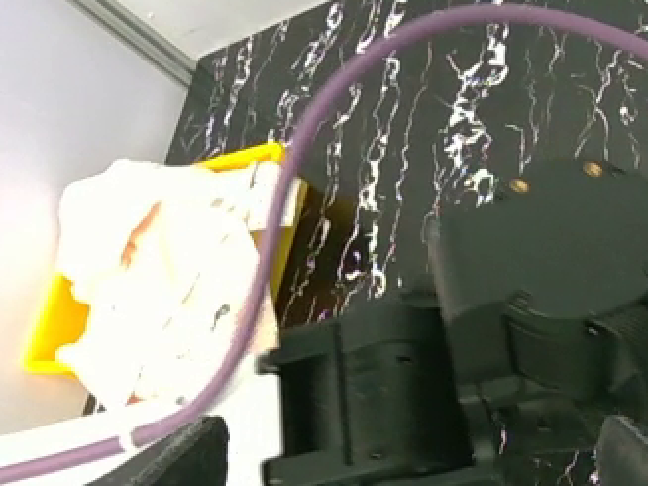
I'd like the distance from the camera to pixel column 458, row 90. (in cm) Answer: About 76.5 cm
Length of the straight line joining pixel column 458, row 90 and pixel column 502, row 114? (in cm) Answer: About 7.2 cm
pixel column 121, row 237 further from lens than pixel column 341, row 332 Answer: Yes
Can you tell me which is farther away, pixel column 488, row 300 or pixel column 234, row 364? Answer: Pixel column 234, row 364
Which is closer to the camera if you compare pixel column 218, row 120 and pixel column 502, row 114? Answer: Pixel column 502, row 114
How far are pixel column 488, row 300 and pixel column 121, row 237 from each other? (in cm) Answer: About 65.6 cm
